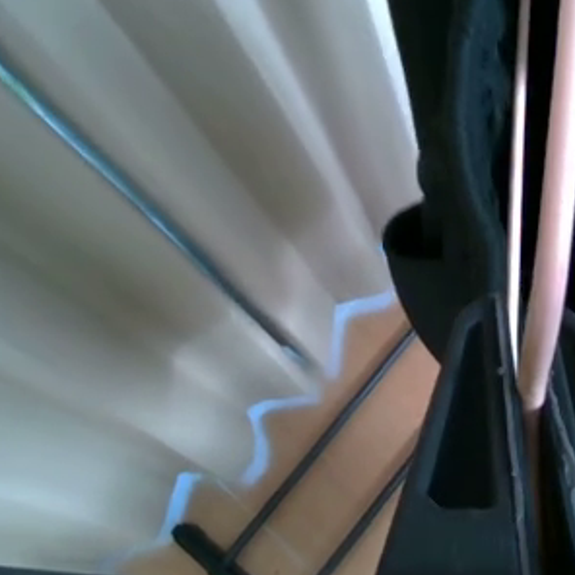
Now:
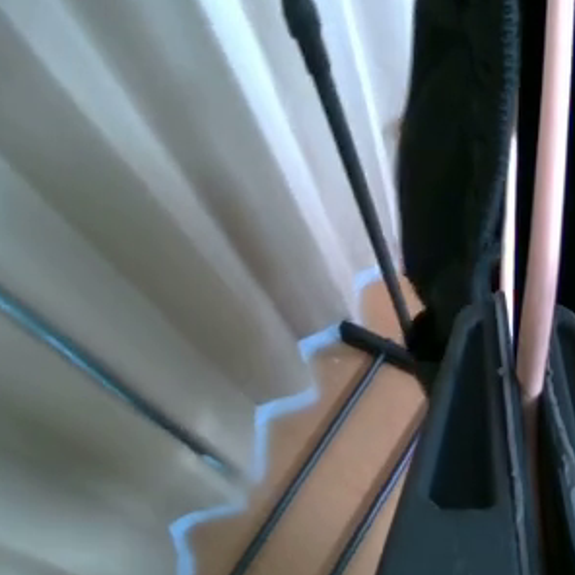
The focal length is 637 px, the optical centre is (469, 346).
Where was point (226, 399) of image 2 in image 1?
[309, 294]
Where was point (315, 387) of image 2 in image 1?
[393, 291]
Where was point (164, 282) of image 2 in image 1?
[263, 171]
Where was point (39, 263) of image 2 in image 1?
[148, 139]
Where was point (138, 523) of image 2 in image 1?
[220, 403]
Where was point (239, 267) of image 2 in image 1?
[336, 162]
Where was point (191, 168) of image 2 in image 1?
[299, 52]
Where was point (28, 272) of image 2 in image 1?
[137, 148]
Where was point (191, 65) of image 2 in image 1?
out of view
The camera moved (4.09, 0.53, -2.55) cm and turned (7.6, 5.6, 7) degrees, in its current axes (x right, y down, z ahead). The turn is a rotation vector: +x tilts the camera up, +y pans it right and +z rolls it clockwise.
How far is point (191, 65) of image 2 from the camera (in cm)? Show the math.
Match in image 1: out of view, so can't triangulate
Depth ≈ 81.0 cm
